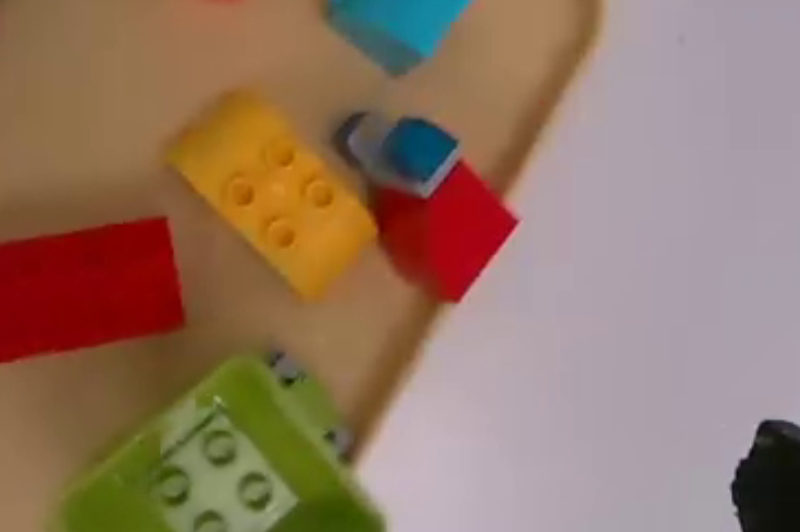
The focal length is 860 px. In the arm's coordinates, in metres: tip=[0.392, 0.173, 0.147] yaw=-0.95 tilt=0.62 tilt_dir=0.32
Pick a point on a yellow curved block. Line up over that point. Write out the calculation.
Yellow curved block: pixel (240, 154)
Spot straight below the gripper: (207, 343)
Error right in the image ≈ 0.007 m
Error up in the image ≈ 0.055 m
Image right, in the arm's axes = (cos(yaw), sin(yaw)) = (cos(-0.95), sin(-0.95)) = (0.582, -0.813)
Image up, in the arm's axes = (-sin(yaw), cos(yaw)) = (0.813, 0.582)
Move = error right × image right + error up × image up = 0.007 × (0.582, -0.813) + 0.055 × (0.813, 0.582) = (0.049, 0.026) m
Goal = tip + move = (0.392, 0.173) + (0.049, 0.026) = (0.441, 0.199) m
Distance to move = √(0.049² + 0.026²) = 0.055 m
Lined up before moving (within 0.02 m)? 0.055 ≥ 0.02, so no
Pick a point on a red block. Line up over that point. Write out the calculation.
Red block: pixel (73, 291)
Spot straight below the gripper: (207, 343)
Error right in the image ≈ -0.039 m
Error up in the image ≈ 0.017 m
Image right, in the arm's axes = (cos(yaw), sin(yaw)) = (cos(-0.95), sin(-0.95)) = (0.582, -0.813)
Image up, in the arm's axes = (-sin(yaw), cos(yaw)) = (0.813, 0.582)
Move = error right × image right + error up × image up = -0.039 × (0.582, -0.813) + 0.017 × (0.813, 0.582) = (-0.009, 0.042) m
Goal = tip + move = (0.392, 0.173) + (-0.009, 0.042) = (0.383, 0.215) m
Distance to move = √((-0.009)² + 0.042²) = 0.043 m
Lined up before moving (within 0.02 m)? 0.043 ≥ 0.02, so no
